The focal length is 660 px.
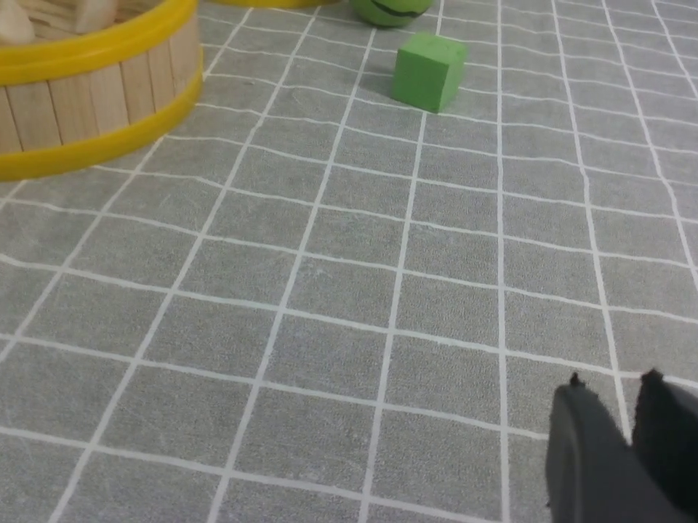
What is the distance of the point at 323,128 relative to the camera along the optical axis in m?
0.407

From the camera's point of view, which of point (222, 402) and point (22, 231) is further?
point (22, 231)

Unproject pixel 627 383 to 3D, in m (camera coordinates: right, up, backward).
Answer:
(0.116, -0.051, -0.278)

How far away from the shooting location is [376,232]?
338mm

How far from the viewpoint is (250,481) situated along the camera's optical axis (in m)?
0.228

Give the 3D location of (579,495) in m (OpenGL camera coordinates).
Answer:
(0.028, -0.028, -0.079)

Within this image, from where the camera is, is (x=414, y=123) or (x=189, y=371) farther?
(x=414, y=123)

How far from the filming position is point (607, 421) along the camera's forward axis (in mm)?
101

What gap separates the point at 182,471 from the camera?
0.748 feet

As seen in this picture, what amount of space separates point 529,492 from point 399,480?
0.047 m

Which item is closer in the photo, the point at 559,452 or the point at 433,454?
the point at 559,452

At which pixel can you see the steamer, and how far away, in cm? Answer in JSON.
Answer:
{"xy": [43, 94], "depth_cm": 31.9}

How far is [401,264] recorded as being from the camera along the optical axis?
322 millimetres

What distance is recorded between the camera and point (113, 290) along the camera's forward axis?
288mm

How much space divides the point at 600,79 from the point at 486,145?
5.88 inches

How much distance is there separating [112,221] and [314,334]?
0.396ft

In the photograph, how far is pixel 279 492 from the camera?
22.6cm

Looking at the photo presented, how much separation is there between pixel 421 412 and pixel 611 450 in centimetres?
16.9
